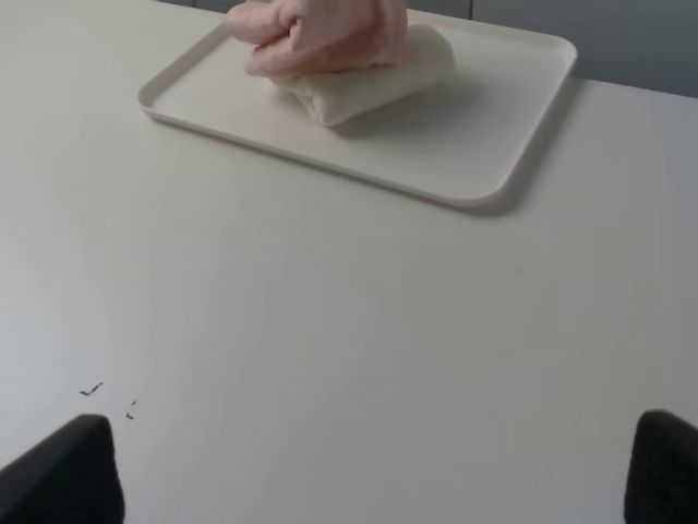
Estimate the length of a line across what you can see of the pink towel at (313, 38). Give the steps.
True span ≈ 13.7 cm
Edges: (237, 38), (405, 38)
Apparent span = 405 - 237 = 168 px
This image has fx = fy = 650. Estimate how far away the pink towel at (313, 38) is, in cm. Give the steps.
Depth = focal length · true span / apparent span = 650 · 13.7 / 168 = 53.0 cm
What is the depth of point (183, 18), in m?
0.769
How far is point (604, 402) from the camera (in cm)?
40.1
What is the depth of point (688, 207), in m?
0.506
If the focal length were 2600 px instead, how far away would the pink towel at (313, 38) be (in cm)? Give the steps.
Depth = focal length · true span / apparent span = 2600 · 13.7 / 168 = 212.0 cm
